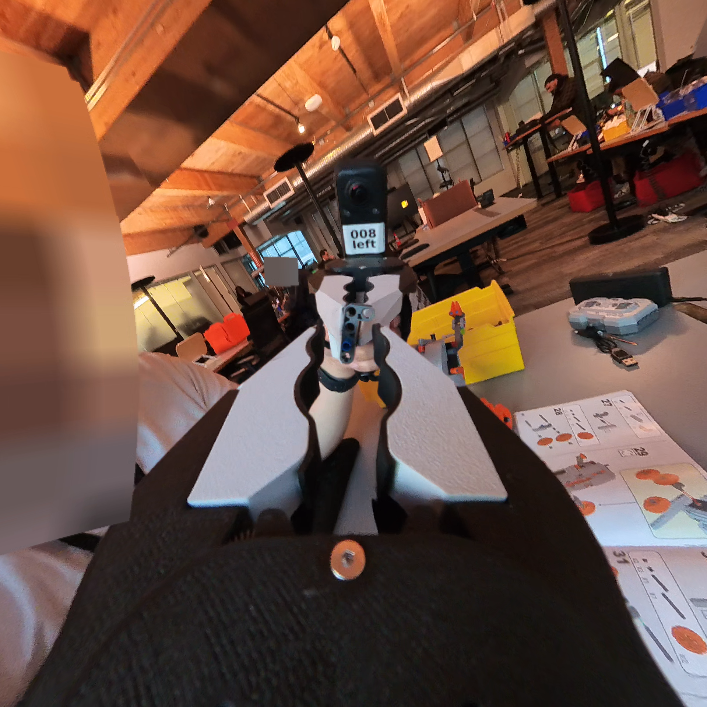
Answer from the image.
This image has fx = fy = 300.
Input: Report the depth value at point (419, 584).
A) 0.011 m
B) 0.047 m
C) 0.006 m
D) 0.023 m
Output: B
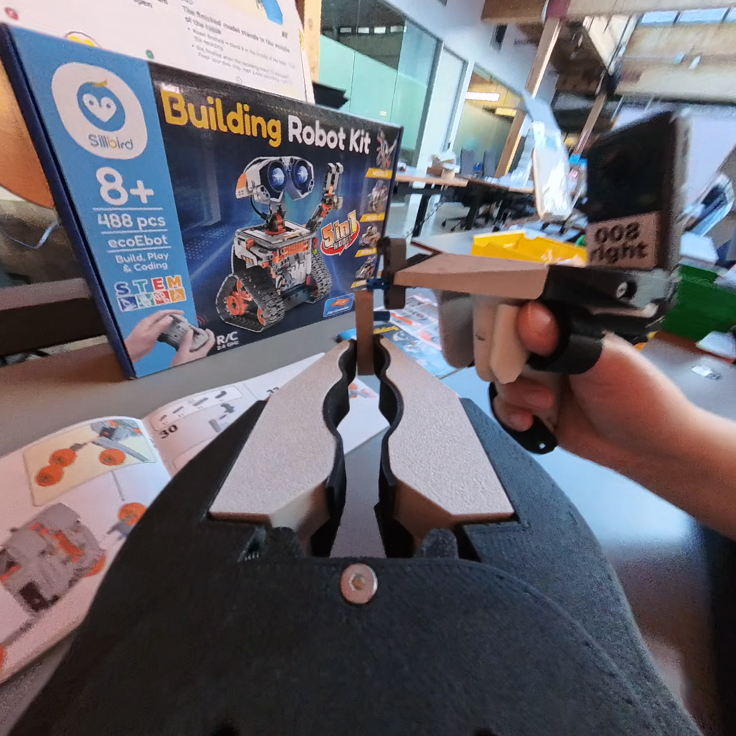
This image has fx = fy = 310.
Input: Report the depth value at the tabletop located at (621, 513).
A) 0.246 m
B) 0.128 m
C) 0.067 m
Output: A
